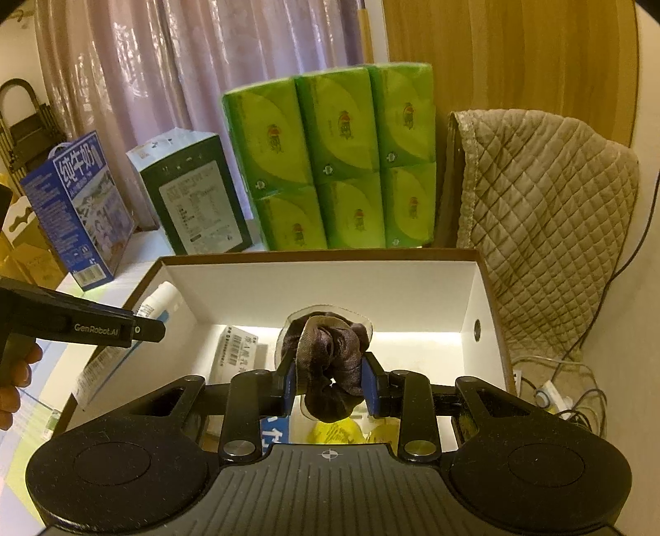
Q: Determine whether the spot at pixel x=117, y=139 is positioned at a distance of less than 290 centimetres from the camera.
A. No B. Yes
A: B
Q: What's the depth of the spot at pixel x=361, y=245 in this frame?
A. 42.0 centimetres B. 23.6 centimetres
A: A
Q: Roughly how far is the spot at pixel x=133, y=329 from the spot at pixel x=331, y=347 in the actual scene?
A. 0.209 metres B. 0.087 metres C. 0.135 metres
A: C
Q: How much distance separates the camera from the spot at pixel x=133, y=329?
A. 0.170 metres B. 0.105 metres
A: A
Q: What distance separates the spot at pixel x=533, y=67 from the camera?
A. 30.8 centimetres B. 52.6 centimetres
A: A
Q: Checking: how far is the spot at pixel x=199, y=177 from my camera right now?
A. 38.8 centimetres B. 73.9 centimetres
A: A
